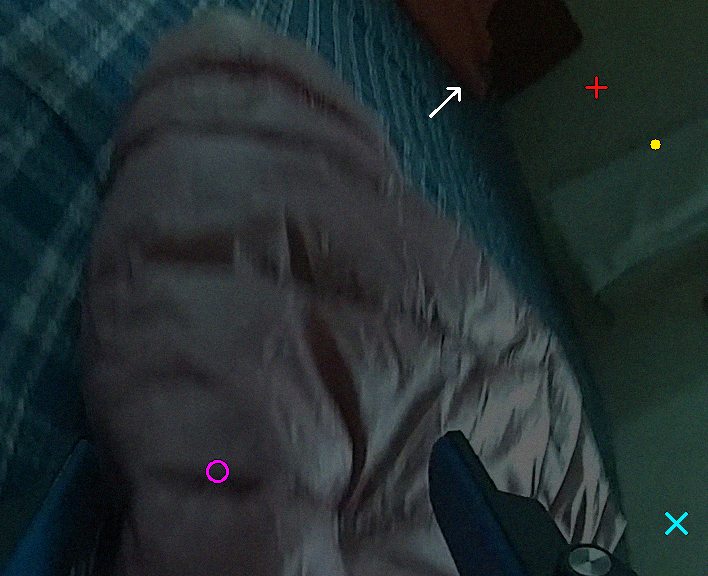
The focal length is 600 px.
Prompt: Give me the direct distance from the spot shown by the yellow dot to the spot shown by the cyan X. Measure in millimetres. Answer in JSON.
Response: {"result_mm": 629}

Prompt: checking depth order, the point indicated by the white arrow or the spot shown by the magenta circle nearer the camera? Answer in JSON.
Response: {"result": "spot shown by the magenta circle"}

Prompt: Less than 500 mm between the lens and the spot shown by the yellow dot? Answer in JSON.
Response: {"result": false}

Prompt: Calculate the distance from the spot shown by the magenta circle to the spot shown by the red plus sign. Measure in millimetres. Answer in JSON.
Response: {"result_mm": 1751}

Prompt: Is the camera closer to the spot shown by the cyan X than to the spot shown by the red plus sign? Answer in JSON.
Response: {"result": true}

